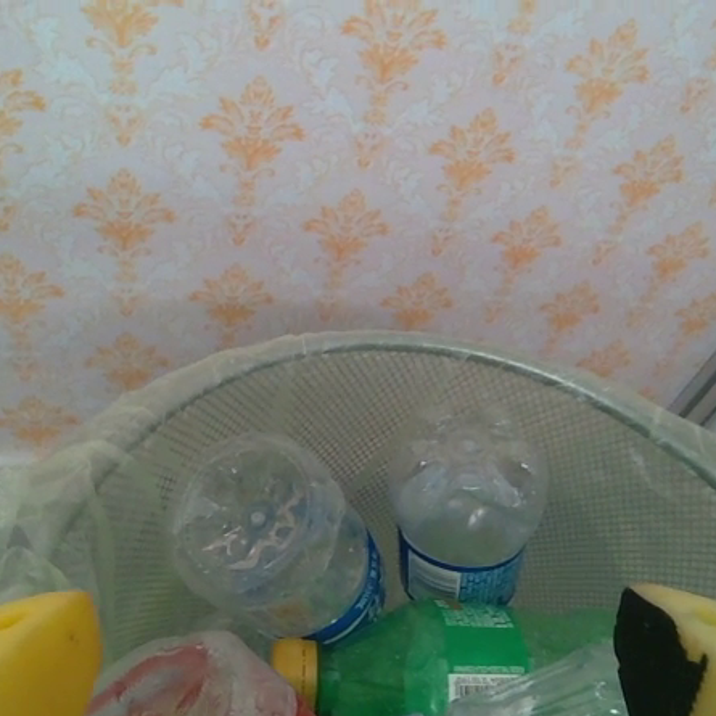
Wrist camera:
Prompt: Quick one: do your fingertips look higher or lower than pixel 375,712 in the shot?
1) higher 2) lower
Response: 1

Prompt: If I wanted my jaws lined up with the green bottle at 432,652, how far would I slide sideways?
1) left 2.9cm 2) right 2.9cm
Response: 2

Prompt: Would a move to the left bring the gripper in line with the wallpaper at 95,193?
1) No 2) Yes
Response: 2

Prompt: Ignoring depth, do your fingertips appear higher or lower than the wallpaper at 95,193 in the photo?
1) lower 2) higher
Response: 1

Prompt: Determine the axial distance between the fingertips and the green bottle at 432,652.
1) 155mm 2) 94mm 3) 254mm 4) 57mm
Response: 2

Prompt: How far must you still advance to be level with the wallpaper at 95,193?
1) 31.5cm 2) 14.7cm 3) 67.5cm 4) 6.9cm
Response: 1

